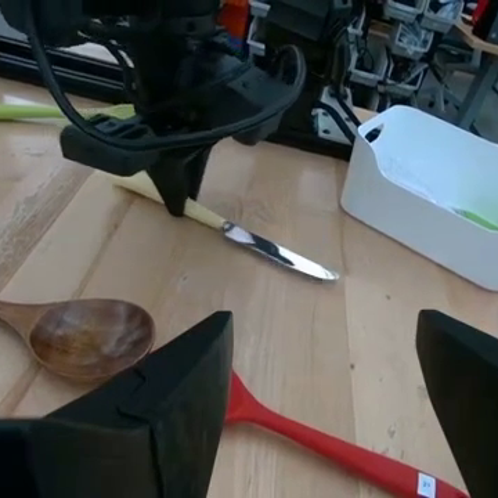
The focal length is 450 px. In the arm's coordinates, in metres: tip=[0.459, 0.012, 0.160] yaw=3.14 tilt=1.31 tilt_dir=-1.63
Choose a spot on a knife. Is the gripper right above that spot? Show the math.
Knife: pixel (281, 256)
Spot straight below the gripper: below the image
Gap right in the image ≈ 0.018 m
Gap up in the image ≈ 0.219 m
Image right, in the arm's axes = (cos(yaw), sin(yaw)) = (cos(3.14), sin(3.14)) = (-1.000, 0.002)
Image up, in the arm's axes = (-sin(yaw), cos(yaw)) = (-0.002, -1.000)
Move = gap right × image right + gap up × image up = 0.018 × (-1.000, 0.002) + 0.219 × (-0.002, -1.000) = (-0.018, -0.219) m
Target = tip + move = (0.459, 0.012) + (-0.018, -0.219) = (0.441, -0.207) m
Length of the move = √((-0.018)² + (-0.219)²) = 0.220 m
Lined up (within 0.02 m)? 0.220 ≥ 0.02, so no
